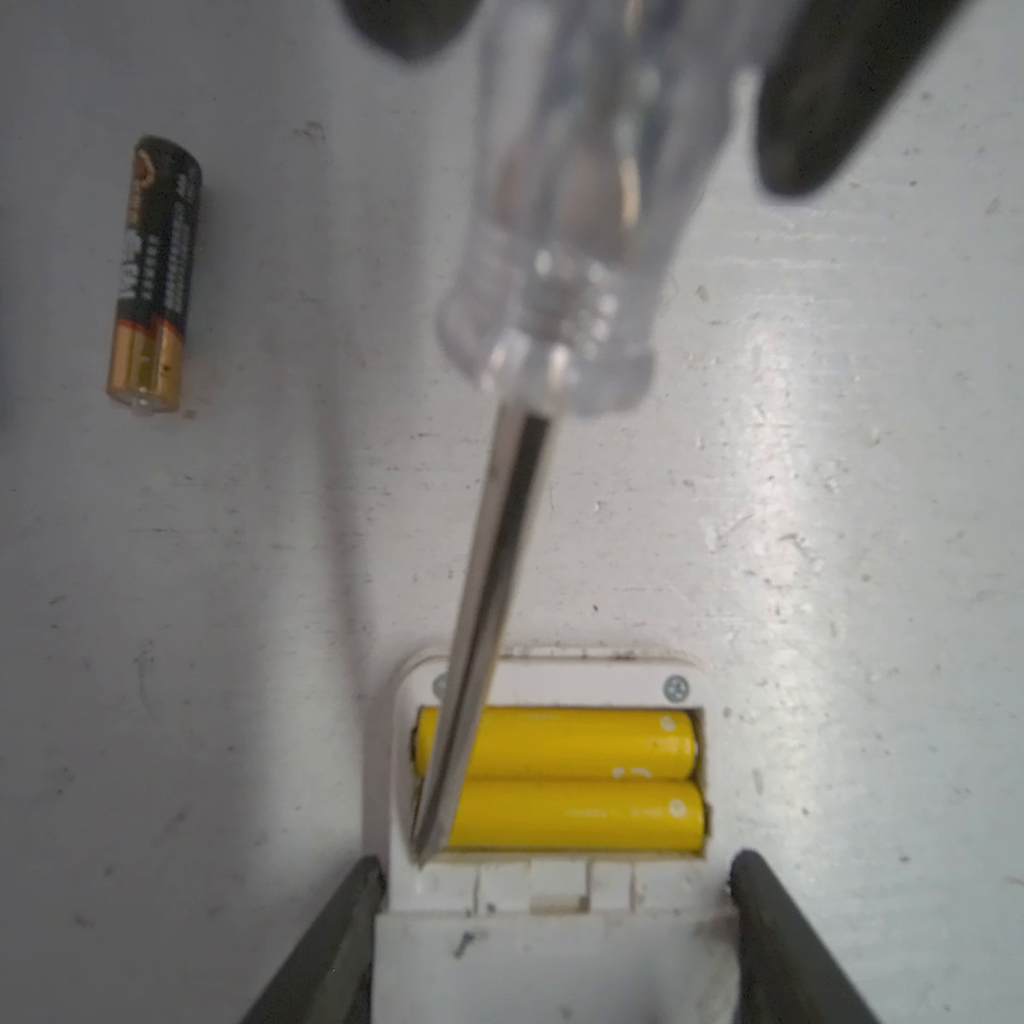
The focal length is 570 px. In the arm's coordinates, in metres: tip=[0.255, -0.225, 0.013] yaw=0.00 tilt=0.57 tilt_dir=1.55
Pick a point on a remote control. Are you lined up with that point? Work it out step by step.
Remote control: pixel (553, 958)
Going straight down, the gripper lands at: (536, 892)
Error right in the image ≈ 0.002 m
Error up in the image ≈ -0.003 m
Image right, in the arm's axes = (cos(yaw), sin(yaw)) = (cos(0.00), sin(0.00)) = (1.000, 0.000)
Image up, in the arm's axes = (-sin(yaw), cos(yaw)) = (0.000, 1.000)
Move = error right * image right + error up * image up = 0.002 * (1.000, 0.000) + (-0.003) * (0.000, 1.000) = (0.002, -0.003) m
New position = tip + move = (0.255, -0.225) + (0.002, -0.003) = (0.257, -0.228) m
Length of the move = sqrt(0.002^2 + (-0.003)^2) = 0.004 m
Lined up (within 0.02 m)? 0.004 < 0.02, so yes
